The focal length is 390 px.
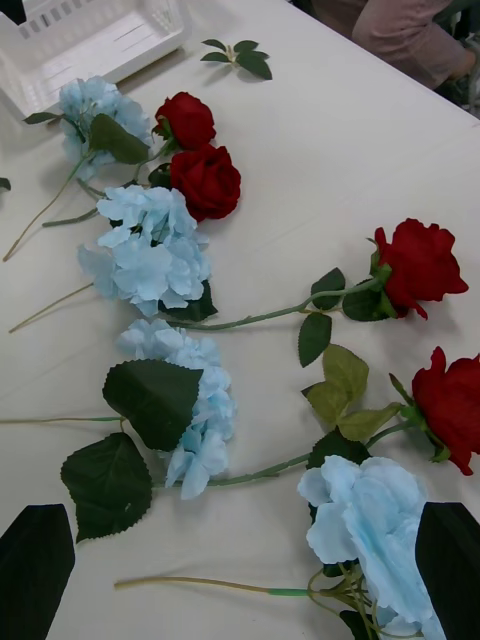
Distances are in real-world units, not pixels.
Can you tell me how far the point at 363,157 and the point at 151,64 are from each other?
494 mm

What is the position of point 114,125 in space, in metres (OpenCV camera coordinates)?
(-0.169, -0.275, 0.547)

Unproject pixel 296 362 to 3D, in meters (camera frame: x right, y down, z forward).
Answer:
(0.061, 0.041, 0.393)

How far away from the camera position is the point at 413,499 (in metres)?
0.254

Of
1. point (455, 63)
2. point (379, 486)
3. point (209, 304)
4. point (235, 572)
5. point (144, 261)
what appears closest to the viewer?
point (379, 486)

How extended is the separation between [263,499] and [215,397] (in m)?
0.098

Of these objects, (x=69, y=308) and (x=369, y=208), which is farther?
(x=69, y=308)

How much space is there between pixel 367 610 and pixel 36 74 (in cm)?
105.7

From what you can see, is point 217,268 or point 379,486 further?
point 217,268

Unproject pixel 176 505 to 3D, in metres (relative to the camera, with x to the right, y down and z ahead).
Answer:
(-0.054, 0.170, 0.361)

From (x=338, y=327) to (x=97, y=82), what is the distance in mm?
510

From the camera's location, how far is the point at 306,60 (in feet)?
2.044

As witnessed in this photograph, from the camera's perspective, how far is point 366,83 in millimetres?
560

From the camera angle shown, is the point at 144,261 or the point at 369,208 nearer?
the point at 144,261

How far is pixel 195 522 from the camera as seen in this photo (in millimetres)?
350

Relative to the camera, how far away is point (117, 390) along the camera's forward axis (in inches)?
13.34

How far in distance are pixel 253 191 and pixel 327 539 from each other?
0.414 metres

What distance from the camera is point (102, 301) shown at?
500 millimetres

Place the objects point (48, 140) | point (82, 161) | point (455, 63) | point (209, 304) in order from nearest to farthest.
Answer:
point (209, 304), point (82, 161), point (48, 140), point (455, 63)

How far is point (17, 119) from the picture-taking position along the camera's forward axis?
69.3 centimetres

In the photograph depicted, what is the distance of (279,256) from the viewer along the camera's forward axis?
45.8 cm

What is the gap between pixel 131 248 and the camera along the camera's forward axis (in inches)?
15.63

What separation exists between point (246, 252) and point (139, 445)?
249 mm
